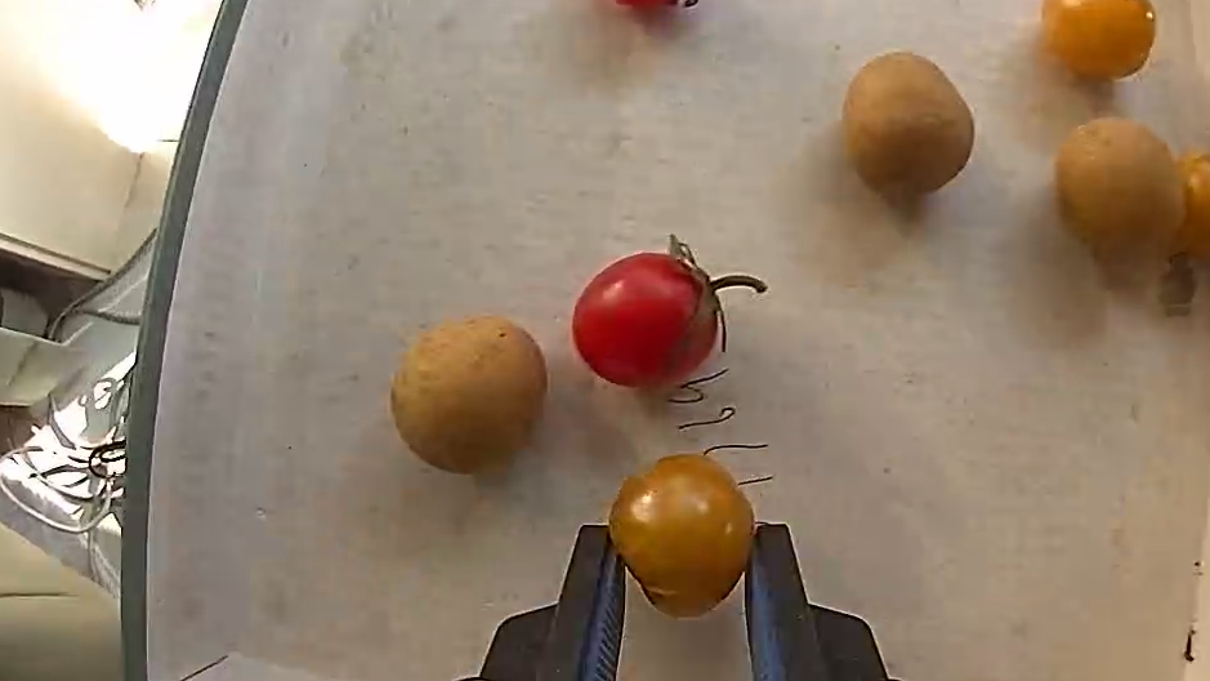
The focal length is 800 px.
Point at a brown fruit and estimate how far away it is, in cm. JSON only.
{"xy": [473, 381], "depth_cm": 12.3}
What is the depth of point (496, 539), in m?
0.141
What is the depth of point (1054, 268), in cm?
14.8
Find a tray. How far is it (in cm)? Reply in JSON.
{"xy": [1061, 486], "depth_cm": 14.3}
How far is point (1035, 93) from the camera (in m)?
0.152
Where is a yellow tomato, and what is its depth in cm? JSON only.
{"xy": [681, 521], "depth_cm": 11.1}
